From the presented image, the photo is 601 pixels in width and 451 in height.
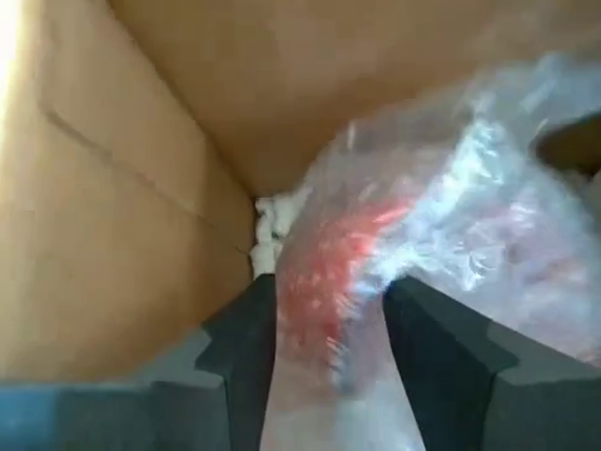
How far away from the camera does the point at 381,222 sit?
0.102m

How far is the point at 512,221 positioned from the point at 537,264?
17 mm

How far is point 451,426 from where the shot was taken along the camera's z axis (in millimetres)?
69

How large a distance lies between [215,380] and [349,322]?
0.053m

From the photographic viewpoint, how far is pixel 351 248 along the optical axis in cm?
10.1

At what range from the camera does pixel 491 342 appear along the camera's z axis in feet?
0.225

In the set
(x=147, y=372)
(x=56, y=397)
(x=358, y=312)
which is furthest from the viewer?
(x=358, y=312)

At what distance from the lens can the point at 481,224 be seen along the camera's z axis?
11.3 centimetres

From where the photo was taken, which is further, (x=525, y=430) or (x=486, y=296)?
(x=486, y=296)

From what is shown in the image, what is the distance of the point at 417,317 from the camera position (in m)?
0.082

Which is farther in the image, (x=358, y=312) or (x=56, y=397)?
(x=358, y=312)

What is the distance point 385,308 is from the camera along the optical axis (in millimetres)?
99

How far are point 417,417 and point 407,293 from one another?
2.5 cm

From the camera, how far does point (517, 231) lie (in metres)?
0.117

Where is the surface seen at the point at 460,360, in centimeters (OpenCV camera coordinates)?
(2.6, 2.2, 6.6)

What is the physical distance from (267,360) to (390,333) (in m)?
0.031

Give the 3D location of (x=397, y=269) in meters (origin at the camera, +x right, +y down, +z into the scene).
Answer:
(0.024, 0.011, 0.103)

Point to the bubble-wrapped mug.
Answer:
(433, 238)
